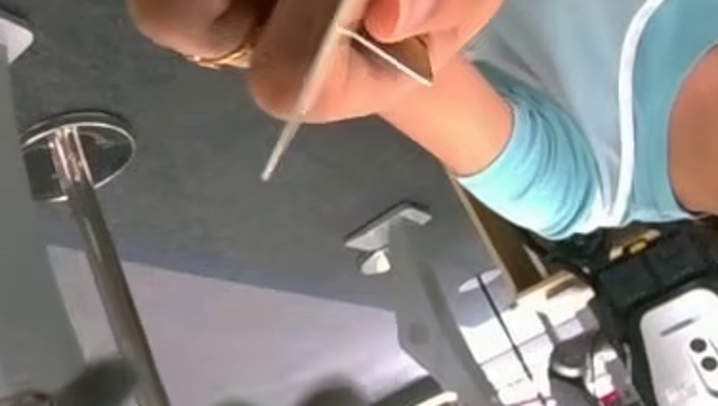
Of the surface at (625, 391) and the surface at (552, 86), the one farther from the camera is the surface at (625, 391).
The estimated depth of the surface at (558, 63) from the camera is 69.6 cm.
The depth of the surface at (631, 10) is 67.4 cm.
